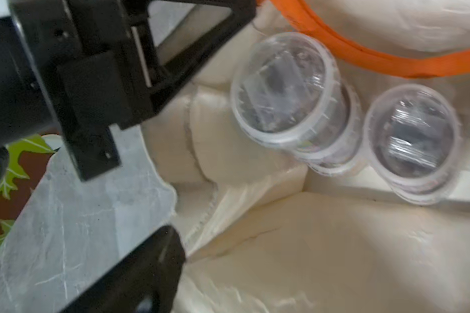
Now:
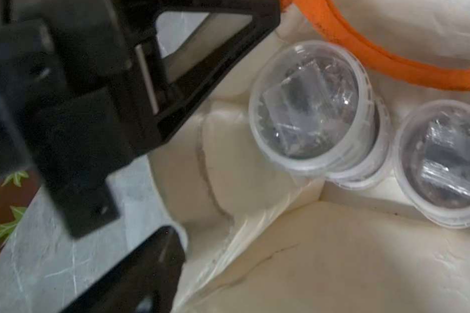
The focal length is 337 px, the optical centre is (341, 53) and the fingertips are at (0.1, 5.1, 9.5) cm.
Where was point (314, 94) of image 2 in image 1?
[288, 79]
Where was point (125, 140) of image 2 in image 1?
[125, 97]
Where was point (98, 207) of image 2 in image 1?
[103, 151]
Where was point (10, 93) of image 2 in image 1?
[38, 49]
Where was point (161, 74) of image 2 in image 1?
[152, 54]
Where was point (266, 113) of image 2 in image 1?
[247, 97]
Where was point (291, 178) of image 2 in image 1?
[272, 160]
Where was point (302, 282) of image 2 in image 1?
[284, 257]
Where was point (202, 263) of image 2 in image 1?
[190, 222]
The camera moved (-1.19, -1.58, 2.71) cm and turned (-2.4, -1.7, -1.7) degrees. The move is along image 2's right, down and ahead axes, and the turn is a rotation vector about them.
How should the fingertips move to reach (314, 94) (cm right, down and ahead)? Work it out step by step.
Match in image 1: (288, 79)
Lens distortion: small
Corrected for the turn = (288, 79) rotated by (2.4, 1.7, 1.7) degrees = (298, 63)
Disparity in y = 63 - 94 = -31 px
Pixels from centre = 63 - 53 = 10 px
Depth = (focal length * move down - pixels from centre * move ahead) / disparity = (337 * (-1.58) - 10 * 2.71) / (-31) = (-532.46 - 27.1) / (-31) = -559.56 / (-31) = 18.1 cm
Right of the camera ~ -1.5 cm
Down from the camera ~ 2.0 cm
Offset = (right, down, depth) - fingertips = (-1.5, 2.0, 18.1) - (0.1, 5.1, 9.5) = (-1.6, -3.1, 8.6) cm
Would the fingertips close on that exact spot? no
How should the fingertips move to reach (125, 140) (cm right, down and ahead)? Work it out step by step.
Match in image 1: (125, 97)
Lens distortion: small
Corrected for the turn = (125, 97) rotated by (2.4, 1.7, 1.7) degrees = (139, 76)
Disparity in y = 76 - 140 = -64 px
Pixels from centre = 76 - 53 = 23 px
Depth = (focal length * move down - pixels from centre * move ahead) / disparity = (337 * (-1.58) - 23 * 2.71) / (-64) = (-532.46 - 62.33) / (-64) = -594.79 / (-64) = 9.3 cm
Right of the camera ~ -6.0 cm
Down from the camera ~ 2.2 cm
Offset = (right, down, depth) - fingertips = (-6.0, 2.2, 9.3) - (0.1, 5.1, 9.5) = (-6.1, -2.9, -0.2) cm
Would the fingertips close on that exact spot? no
